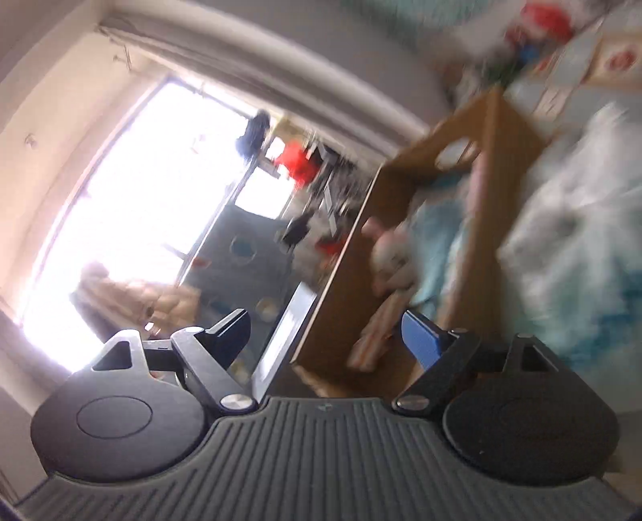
<question>depth from camera for the spot at (275, 136)
Options: 549 cm | 137 cm | 274 cm | 68 cm</question>
<answer>274 cm</answer>
<question>depth from camera for the spot at (212, 115)
Options: 555 cm | 1012 cm | 305 cm | 167 cm</question>
<answer>305 cm</answer>
<question>depth from camera for the spot at (424, 329)
Options: 40 cm | 10 cm | 25 cm | 16 cm</question>
<answer>10 cm</answer>
<question>depth from camera for the spot at (239, 71)
Options: 272 cm | 474 cm | 156 cm</question>
<answer>156 cm</answer>
<question>depth from camera for the spot at (80, 182)
Options: 450 cm | 227 cm</question>
<answer>227 cm</answer>
<question>depth from camera for the spot at (289, 379)
Options: 124 cm | 71 cm | 217 cm</question>
<answer>124 cm</answer>
<question>Tell me how far into the scene the spot at (68, 212) sits, measured from the camera.
Options: 149 cm | 504 cm | 336 cm | 224 cm</question>
<answer>224 cm</answer>
<question>What is the Euclidean distance between the spot at (68, 212) and the spot at (212, 115)?
Options: 194 cm | 41 cm | 90 cm</question>
<answer>194 cm</answer>
